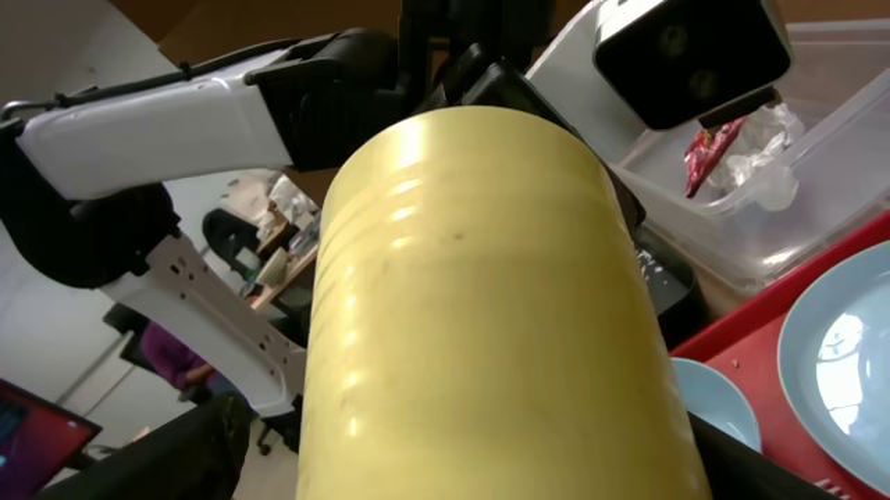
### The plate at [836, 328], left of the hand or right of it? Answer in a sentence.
In this image, the plate at [836, 328] sits on the gripper's right.

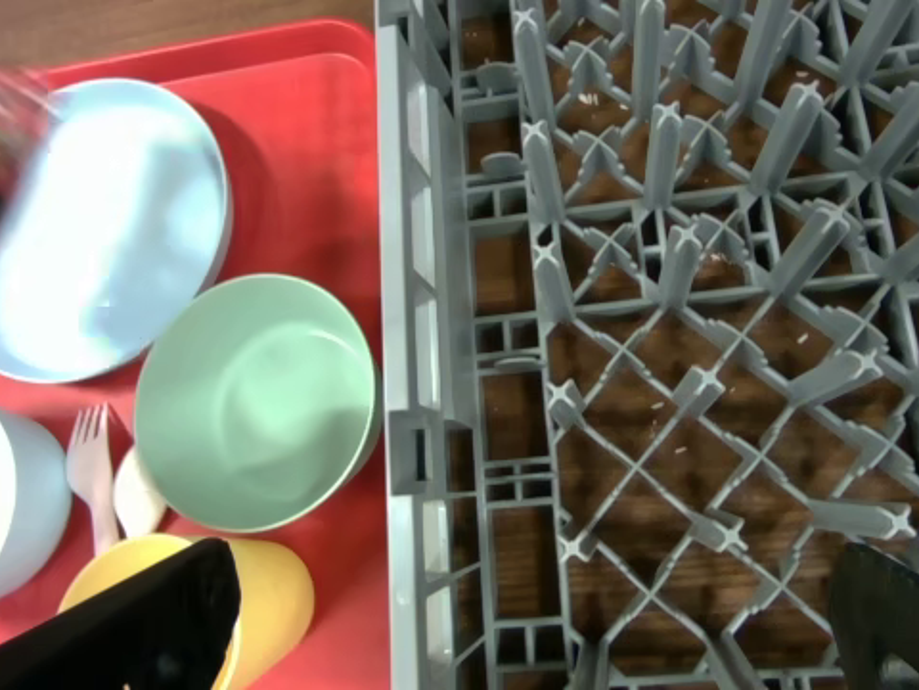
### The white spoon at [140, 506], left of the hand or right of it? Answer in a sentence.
In this image, the white spoon at [140, 506] sits on the gripper's left.

